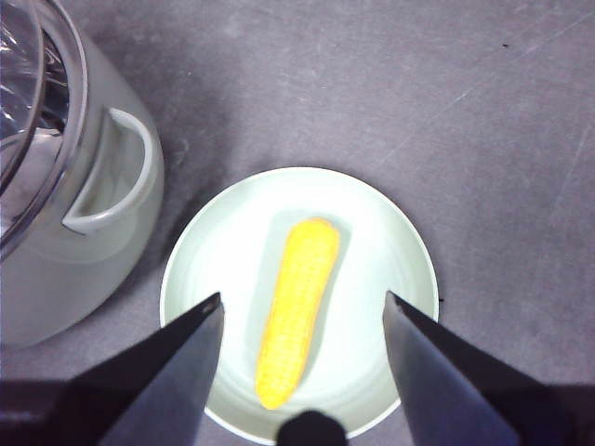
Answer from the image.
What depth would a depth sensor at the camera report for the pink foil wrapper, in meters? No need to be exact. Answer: not visible
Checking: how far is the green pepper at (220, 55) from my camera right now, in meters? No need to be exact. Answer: not in view
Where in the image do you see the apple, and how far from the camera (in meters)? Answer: no apple in view
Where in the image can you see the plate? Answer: (399, 250)
